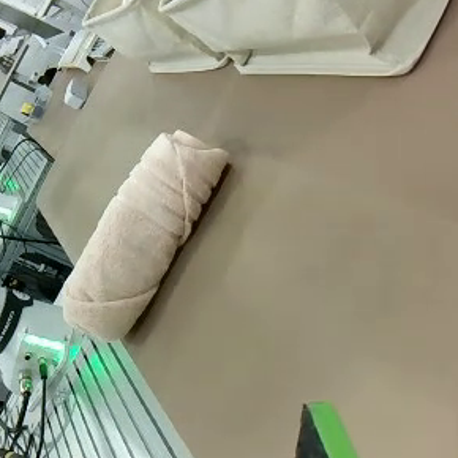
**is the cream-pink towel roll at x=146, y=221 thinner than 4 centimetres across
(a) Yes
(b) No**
b

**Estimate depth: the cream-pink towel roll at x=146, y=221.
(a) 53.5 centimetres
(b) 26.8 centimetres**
a

